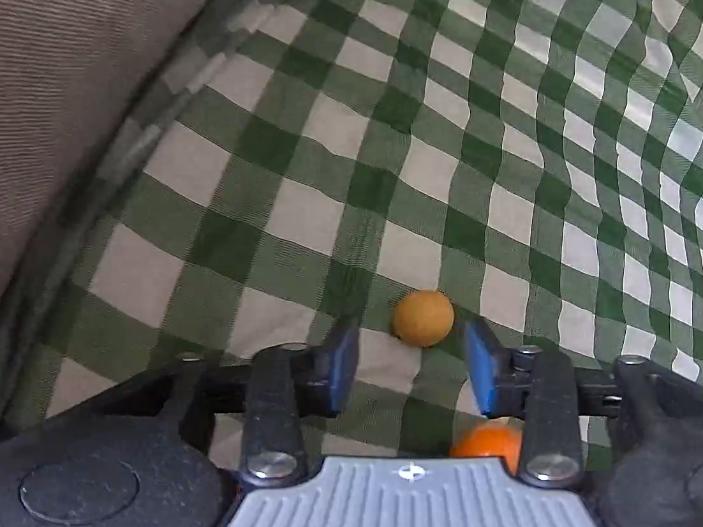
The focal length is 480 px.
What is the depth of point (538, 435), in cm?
6.8
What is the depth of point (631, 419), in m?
0.073
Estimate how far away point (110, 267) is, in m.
0.154
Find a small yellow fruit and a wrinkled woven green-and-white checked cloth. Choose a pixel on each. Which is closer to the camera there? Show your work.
Small yellow fruit: pixel (422, 318), depth ~ 20.5 cm
Wrinkled woven green-and-white checked cloth: pixel (603, 73), depth ~ 39.1 cm
Compare the depths: 20.5 < 39.1
Closer: small yellow fruit
